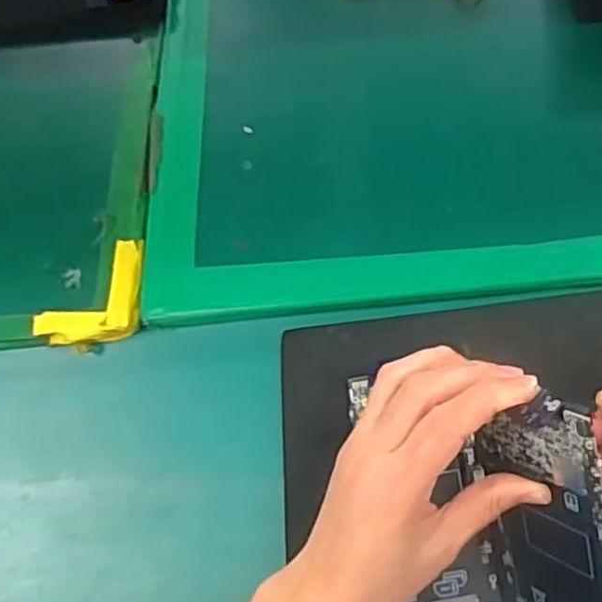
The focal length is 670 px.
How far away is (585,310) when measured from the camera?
40.5 centimetres

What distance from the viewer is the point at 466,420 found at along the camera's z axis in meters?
0.272

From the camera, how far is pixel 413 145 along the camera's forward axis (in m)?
0.459

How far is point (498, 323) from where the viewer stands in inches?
16.43

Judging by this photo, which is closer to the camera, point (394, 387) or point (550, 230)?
point (394, 387)

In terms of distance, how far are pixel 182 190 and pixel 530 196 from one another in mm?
239

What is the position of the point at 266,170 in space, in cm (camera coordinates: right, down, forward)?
(-1.9, -9.2, 48.5)

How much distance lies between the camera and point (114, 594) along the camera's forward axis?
440 millimetres

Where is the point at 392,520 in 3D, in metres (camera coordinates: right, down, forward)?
(0.039, 0.089, 0.275)

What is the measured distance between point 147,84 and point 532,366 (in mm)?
348

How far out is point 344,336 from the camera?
1.440 feet

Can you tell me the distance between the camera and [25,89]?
1.904ft

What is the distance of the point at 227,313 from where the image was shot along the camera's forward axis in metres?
0.459

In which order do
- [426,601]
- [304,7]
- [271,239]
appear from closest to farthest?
1. [426,601]
2. [271,239]
3. [304,7]

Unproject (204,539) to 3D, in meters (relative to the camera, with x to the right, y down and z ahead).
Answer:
(-0.050, 0.140, 0.430)

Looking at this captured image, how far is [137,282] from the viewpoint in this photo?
0.484 m

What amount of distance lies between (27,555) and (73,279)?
17.2 cm

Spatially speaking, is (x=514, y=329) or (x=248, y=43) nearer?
(x=514, y=329)

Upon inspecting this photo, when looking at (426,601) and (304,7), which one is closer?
(426,601)

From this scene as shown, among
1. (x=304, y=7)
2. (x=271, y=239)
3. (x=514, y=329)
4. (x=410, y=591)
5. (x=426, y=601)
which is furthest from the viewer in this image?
(x=304, y=7)

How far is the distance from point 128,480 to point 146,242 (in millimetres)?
153

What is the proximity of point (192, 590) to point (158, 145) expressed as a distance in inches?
11.60

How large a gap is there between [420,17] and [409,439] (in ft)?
1.139
